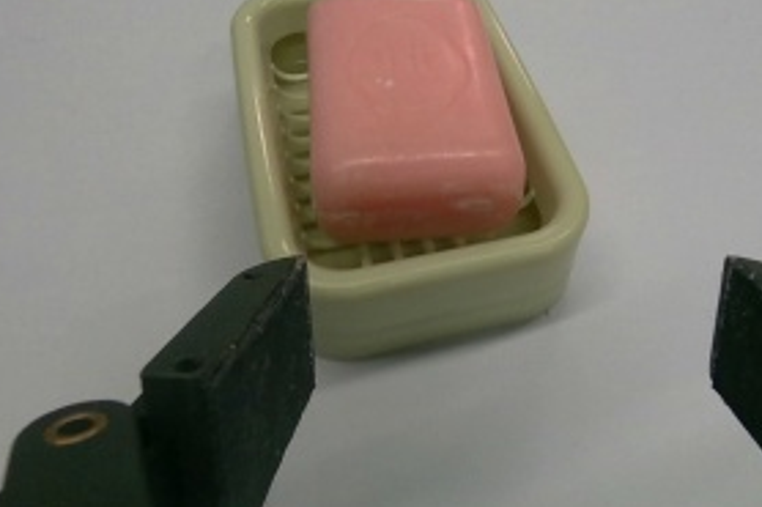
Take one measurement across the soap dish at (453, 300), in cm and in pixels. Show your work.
Physical size ≈ 8.4 cm
Edge pixels: (249, 185), (554, 128)
Size in the image = √((554 − 249)² + (185 − 128)²) = 310 px
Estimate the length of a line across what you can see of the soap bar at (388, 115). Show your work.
Physical size ≈ 5.1 cm
Edge pixels: (311, 119), (511, 110)
Size in the image = √((511 − 311)² + (119 − 110)²) = 200 px
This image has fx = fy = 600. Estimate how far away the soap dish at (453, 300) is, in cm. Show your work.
Depth = focal length × physical size / size in the image = 600 × 8.4 / 310 = 16.3 cm
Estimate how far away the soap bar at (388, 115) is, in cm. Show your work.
Depth = focal length × physical size / size in the image = 600 × 5.1 / 200 = 15.3 cm
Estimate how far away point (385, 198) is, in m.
0.14
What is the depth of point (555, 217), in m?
0.15
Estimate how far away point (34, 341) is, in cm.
15.8
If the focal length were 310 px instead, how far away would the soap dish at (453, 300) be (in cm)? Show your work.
Depth = focal length × physical size / size in the image = 310 × 8.4 / 310 = 8.4 cm
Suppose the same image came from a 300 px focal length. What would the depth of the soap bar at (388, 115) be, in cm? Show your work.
Depth = focal length × physical size / size in the image = 300 × 5.1 / 200 = 7.7 cm
